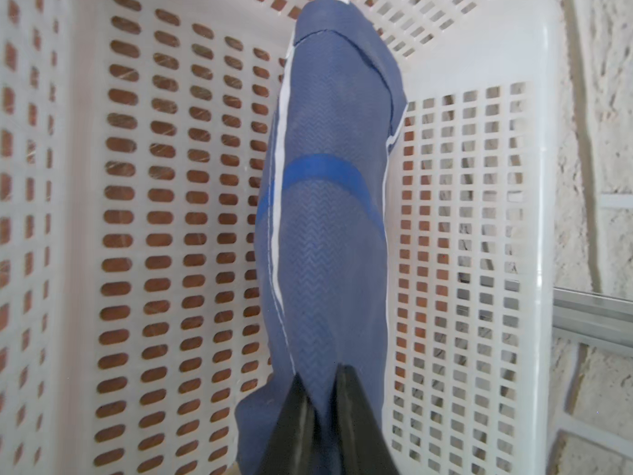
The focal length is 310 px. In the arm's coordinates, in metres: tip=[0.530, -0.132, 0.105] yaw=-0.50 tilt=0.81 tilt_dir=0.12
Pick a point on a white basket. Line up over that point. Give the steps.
White basket: pixel (85, 338)
Where the gripper would land: (227, 313)
Error right in the picture ≈ -0.058 m
Error up in the picture ≈ 0.001 m
Picture right, in the arm's axes = (cos(yaw), sin(yaw)) = (cos(-0.50), sin(-0.50)) = (0.878, -0.479)
Picture up, in the arm's axes = (-sin(yaw), cos(yaw)) = (0.479, 0.878)
Move = error right * picture right + error up * picture up = -0.058 * (0.878, -0.479) + 0.001 * (0.479, 0.878) = (-0.050, 0.029) m
Goal = tip + move = (0.530, -0.132) + (-0.050, 0.029) = (0.480, -0.103) m
Length of the move = sqrt((-0.050)^2 + 0.029^2) = 0.058 m
Lined up to begin with (within 0.02 m)? 0.058 >= 0.02, so no
